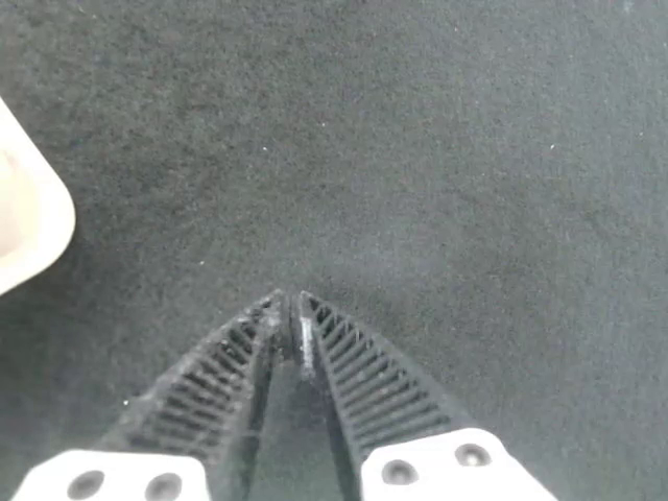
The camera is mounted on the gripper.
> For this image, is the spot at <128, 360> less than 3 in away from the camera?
no
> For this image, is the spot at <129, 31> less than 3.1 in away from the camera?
no
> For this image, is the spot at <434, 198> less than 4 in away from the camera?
no
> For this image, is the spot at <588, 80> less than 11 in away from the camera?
yes
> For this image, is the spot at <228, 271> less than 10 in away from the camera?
yes
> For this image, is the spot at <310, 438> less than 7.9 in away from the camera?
yes
